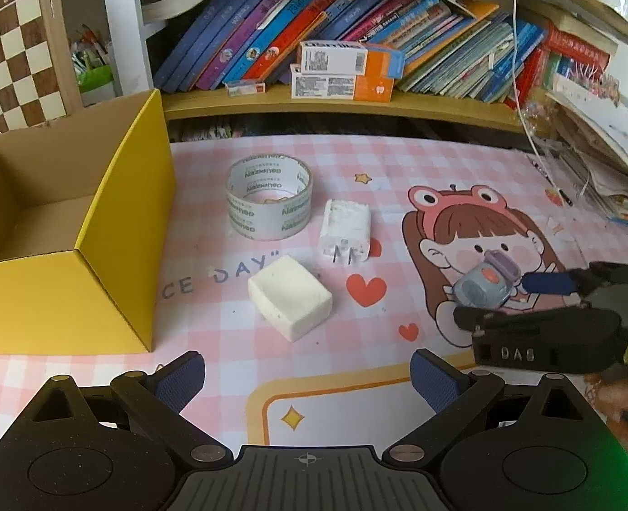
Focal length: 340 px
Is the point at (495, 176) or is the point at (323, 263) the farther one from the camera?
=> the point at (495, 176)
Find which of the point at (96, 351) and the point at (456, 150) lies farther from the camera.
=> the point at (456, 150)
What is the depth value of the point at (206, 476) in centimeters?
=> 5.0 centimeters
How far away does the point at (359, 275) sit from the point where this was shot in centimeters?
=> 28.8 centimeters
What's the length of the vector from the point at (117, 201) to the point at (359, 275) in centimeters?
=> 19.9 centimeters
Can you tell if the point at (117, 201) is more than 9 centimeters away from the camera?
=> yes
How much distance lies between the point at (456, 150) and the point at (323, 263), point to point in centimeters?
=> 30.5 centimeters
